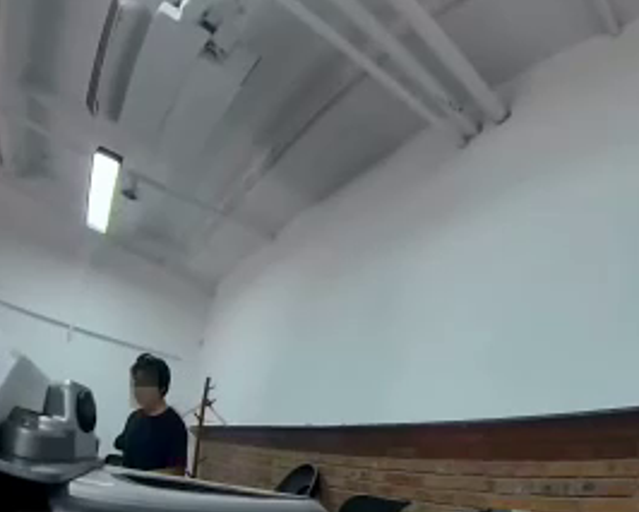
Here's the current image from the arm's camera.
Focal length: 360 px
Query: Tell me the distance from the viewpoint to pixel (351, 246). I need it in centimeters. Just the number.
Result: 223.7
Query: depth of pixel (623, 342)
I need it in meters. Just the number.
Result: 0.699
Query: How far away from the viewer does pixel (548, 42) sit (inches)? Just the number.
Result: 57.2
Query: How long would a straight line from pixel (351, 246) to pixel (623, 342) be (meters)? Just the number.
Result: 1.669
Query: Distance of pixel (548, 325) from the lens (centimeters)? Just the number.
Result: 92.8
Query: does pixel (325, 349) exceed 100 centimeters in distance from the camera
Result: yes
